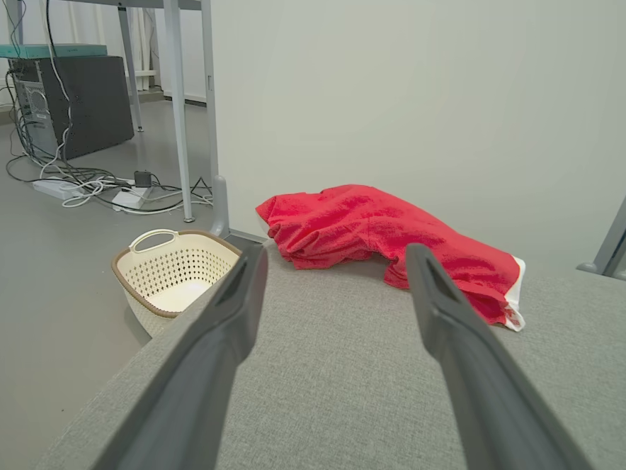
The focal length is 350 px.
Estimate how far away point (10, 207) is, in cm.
126.1
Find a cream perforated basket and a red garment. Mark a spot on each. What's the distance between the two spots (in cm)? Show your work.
Cream perforated basket: pixel (166, 272), depth: about 90.4 cm
Red garment: pixel (346, 222), depth: about 37.4 cm
Difference in the image plane: about 48.5 cm
Depth difference = 90.4 - 37.4 = 53.0 cm
Total distance = sqrt(difference in the image plane^2 + depth difference^2) = sqrt(48.5^2 + 53.0^2) = 71.8 cm
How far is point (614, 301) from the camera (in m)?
0.401
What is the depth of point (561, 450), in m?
0.051
